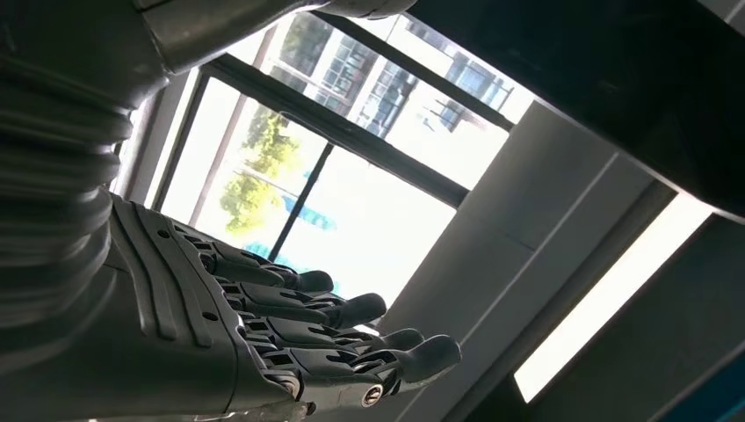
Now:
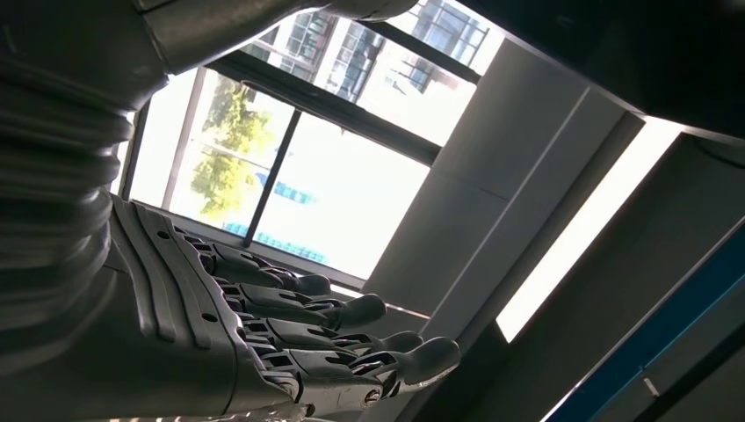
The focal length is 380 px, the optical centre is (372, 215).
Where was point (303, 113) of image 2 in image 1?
[335, 147]
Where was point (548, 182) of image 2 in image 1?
[576, 235]
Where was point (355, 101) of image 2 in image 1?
[385, 135]
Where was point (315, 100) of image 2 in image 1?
[348, 134]
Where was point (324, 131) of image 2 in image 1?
[353, 164]
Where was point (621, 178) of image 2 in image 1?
[655, 241]
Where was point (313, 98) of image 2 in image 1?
[345, 132]
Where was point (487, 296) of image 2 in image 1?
[504, 348]
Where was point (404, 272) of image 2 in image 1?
[419, 312]
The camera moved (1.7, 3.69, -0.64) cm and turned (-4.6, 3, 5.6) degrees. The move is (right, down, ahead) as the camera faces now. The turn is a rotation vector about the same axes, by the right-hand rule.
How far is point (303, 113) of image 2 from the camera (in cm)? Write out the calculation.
Match in image 1: (335, 147)
Lens distortion: small
With the camera's turn undone = (335, 147) rotated by (4.6, -3, -5.6) degrees = (306, 119)
Shift in y = 119 - 113 = 6 px, too small to triangulate
Estimated depth ~ 295.2 cm
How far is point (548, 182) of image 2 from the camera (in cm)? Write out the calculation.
Match in image 1: (576, 235)
Lens distortion: small
With the camera's turn undone = (576, 235) rotated by (4.6, -3, -5.6) degrees = (551, 186)
Shift in y = 186 - 182 = 4 px, too small to triangulate
Estimated depth ~ 281.4 cm
